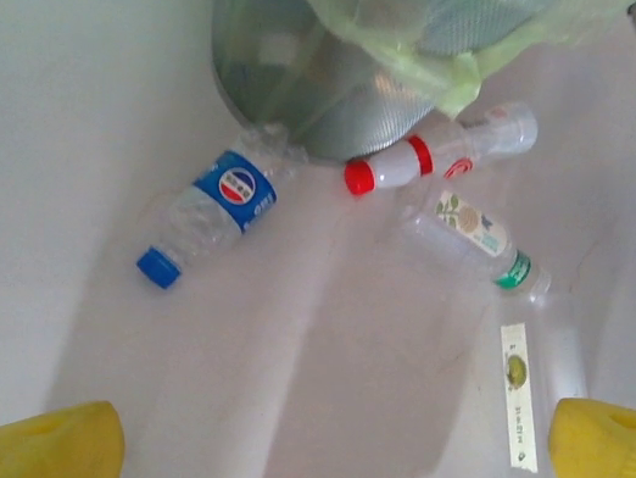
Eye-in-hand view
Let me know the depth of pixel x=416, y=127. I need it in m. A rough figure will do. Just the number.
0.47
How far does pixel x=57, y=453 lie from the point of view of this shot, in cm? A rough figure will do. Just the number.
8
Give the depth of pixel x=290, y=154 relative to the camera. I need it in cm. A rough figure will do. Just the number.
39
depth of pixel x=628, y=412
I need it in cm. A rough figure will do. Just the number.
8
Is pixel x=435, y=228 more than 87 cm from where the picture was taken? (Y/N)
N
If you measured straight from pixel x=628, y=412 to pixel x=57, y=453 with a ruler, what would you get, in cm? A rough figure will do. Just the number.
10
